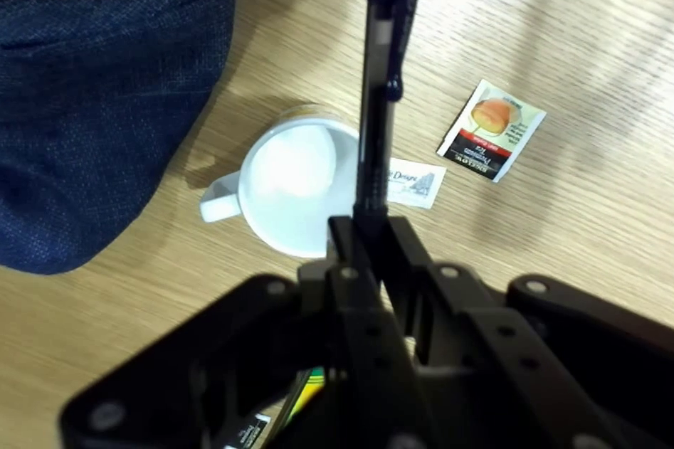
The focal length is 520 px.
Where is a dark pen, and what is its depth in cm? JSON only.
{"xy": [389, 63], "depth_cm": 14.2}
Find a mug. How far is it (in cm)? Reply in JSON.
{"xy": [291, 188], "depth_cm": 39.6}
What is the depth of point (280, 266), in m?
0.462
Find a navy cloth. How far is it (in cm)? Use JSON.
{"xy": [19, 55], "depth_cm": 32.6}
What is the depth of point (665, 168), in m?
0.410
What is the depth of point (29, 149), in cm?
37.6
